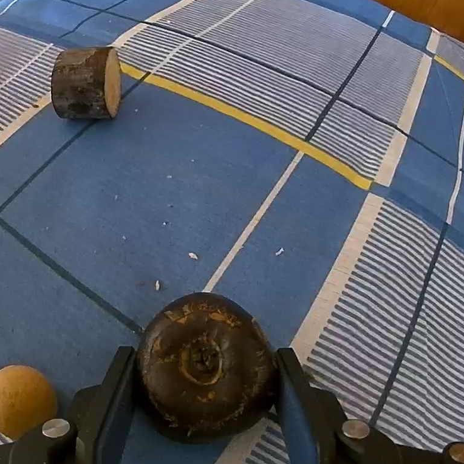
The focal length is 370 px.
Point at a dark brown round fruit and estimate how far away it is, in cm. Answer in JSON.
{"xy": [207, 366], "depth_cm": 10.2}
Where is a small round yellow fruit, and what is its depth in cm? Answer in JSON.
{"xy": [22, 399], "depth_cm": 9.7}
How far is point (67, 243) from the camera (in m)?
0.14
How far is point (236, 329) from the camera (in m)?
0.11
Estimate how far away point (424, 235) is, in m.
0.15
